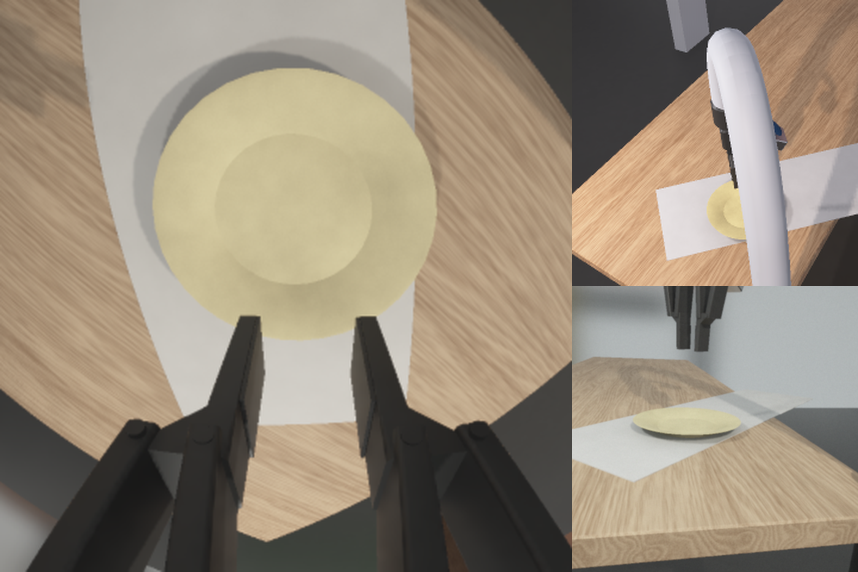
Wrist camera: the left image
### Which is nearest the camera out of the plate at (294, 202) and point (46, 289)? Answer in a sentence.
In the depth comparison of the plate at (294, 202) and point (46, 289), the closer one is the plate at (294, 202).

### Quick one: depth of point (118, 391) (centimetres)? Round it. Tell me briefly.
The camera is separated from point (118, 391) by 31 cm.

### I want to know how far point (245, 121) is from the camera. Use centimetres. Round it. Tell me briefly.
The z-distance from the camera to point (245, 121) is 19 cm.

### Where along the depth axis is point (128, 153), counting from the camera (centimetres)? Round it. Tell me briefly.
Point (128, 153) lies at roughly 21 cm from the camera.

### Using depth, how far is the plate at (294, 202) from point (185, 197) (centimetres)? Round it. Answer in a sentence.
Measured point to point, the plate at (294, 202) and point (185, 197) are 7 cm apart.

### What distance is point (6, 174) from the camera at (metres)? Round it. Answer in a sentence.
The estimated depth of point (6, 174) from the camera is 0.22 m.

